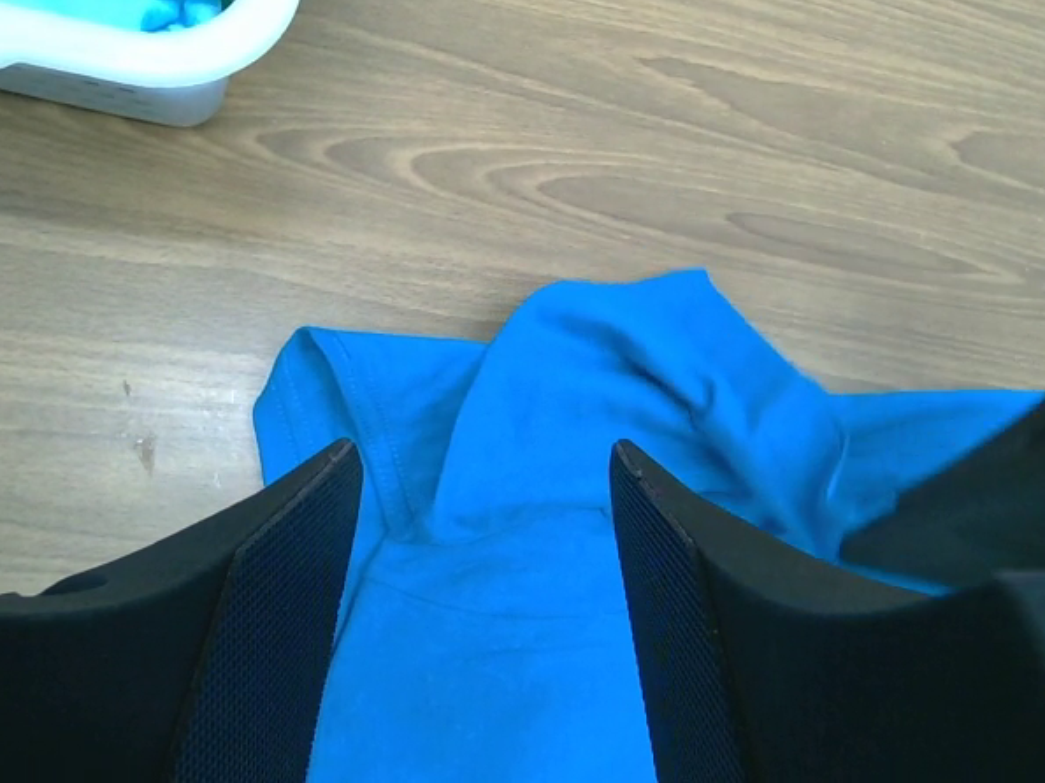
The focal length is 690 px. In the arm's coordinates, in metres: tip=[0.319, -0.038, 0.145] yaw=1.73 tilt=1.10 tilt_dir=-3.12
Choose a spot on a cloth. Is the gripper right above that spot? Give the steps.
Cloth: at (483, 668)
Spot straight below the gripper: (410, 483)
Error right in the picture ≈ 0.030 m
Error up in the picture ≈ -0.070 m
Picture right, in the arm's axes = (cos(yaw), sin(yaw)) = (cos(1.73), sin(1.73)) = (-0.159, 0.987)
Picture up, in the arm's axes = (-sin(yaw), cos(yaw)) = (-0.987, -0.159)
Move = error right × picture right + error up × picture up = 0.030 × (-0.159, 0.987) + (-0.070) × (-0.987, -0.159) = (0.064, 0.041) m
Target = tip + move = (0.319, -0.038) + (0.064, 0.041) = (0.383, 0.003) m
Length of the move = √(0.064² + 0.041²) = 0.076 m
Lined up (within 0.02 m)? 0.076 ≥ 0.02, so no
